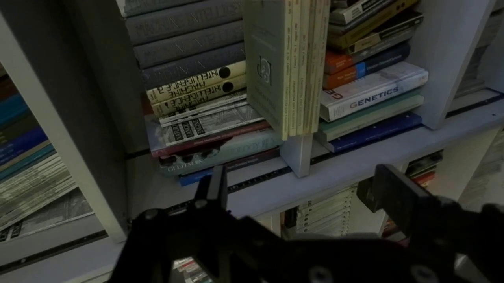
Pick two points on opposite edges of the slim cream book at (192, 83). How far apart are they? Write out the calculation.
Real size: about 19.5 cm
Endpoints: (148, 98), (245, 67)
Size in the image = sqrt((245 - 148)^2 + (98 - 67)^2) = 102 px
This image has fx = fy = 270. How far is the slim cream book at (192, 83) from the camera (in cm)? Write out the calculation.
Distance from the camera = focal length * real size / size in the image = 270 * 19.5 / 102 = 51.6 cm
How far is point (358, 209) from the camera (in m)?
0.964
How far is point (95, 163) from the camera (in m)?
0.420
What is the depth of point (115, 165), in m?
0.561
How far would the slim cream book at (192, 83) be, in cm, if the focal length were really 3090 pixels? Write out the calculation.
Distance from the camera = focal length * real size / size in the image = 3090 * 19.5 / 102 = 590.7 cm
